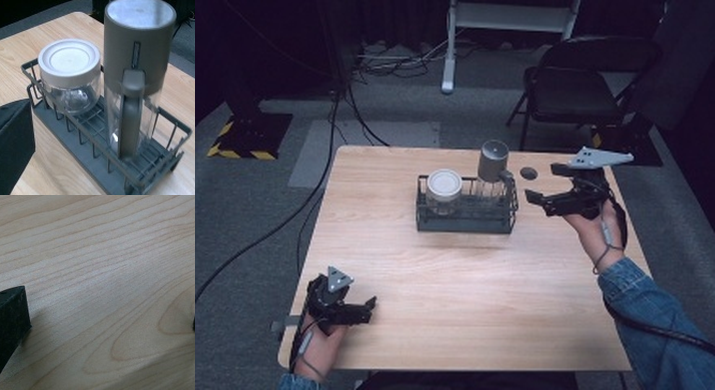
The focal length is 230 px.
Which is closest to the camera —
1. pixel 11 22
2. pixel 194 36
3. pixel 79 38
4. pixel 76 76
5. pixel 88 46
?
pixel 76 76

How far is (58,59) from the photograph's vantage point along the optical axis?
11.89 inches

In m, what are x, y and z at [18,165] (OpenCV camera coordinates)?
(-0.028, 0.024, 0.085)

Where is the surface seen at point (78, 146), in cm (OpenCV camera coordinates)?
(-2.7, 7.1, 34.1)

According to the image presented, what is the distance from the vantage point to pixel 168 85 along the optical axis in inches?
17.76

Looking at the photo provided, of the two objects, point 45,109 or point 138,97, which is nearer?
point 138,97

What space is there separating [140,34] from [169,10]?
0.127 ft

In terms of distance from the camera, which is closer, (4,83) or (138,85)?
(138,85)

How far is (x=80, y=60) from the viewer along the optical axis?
30.1 centimetres

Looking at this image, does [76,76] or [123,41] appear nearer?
[123,41]

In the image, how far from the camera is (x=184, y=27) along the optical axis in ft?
5.759

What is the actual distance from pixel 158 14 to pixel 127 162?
0.668 feet

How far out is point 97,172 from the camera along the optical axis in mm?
316

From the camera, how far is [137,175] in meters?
0.301

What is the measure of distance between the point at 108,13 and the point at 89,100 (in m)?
0.156

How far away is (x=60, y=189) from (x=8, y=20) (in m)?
1.446

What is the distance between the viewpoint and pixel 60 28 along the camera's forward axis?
59.6 cm

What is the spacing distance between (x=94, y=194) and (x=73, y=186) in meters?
0.031

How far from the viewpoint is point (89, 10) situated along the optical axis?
5.596 ft

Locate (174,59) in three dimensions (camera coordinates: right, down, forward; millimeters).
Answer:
(500, -248, 1485)

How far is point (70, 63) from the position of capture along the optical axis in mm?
297

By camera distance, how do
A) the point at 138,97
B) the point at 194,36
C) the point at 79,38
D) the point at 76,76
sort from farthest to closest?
the point at 194,36 > the point at 79,38 > the point at 76,76 > the point at 138,97

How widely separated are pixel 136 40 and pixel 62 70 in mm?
138
